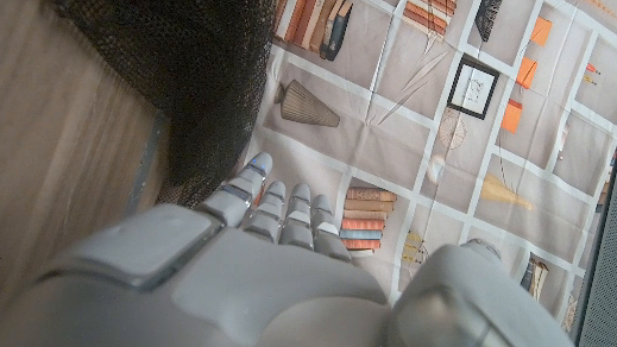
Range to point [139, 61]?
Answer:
About 17.9 centimetres.
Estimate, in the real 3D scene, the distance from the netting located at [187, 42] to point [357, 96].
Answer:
About 41.0 centimetres.
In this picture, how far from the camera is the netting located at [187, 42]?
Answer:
About 18.4 centimetres.
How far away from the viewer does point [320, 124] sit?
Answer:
About 54.3 centimetres.
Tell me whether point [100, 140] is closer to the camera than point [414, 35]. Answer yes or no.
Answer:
Yes.
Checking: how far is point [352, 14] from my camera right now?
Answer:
About 54.5 centimetres.
